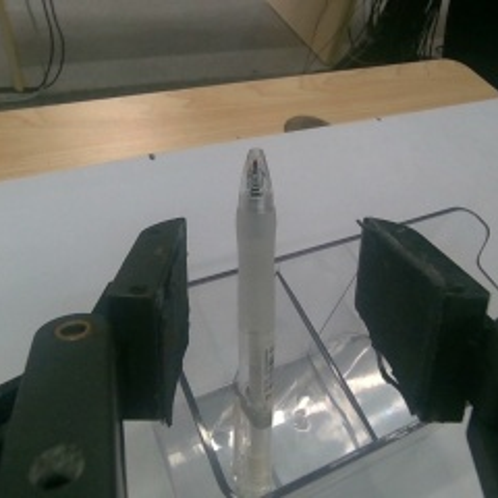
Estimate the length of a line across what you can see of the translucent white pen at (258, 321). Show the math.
Real size: about 1.0 cm
Edge pixels: (239, 321), (273, 322)
Size in pixels = sqrt((273 - 239)^2 + (322 - 321)^2) = 34 px
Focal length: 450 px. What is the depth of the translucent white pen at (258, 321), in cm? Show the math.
Distance from the camera = focal length * real size / size in pixels = 450 * 1.0 / 34 = 13.2 cm
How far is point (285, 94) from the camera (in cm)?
42.7
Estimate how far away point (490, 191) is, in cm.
34.5
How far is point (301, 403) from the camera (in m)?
0.218
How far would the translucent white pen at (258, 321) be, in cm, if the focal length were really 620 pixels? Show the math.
Distance from the camera = focal length * real size / size in pixels = 620 * 1.0 / 34 = 18.2 cm
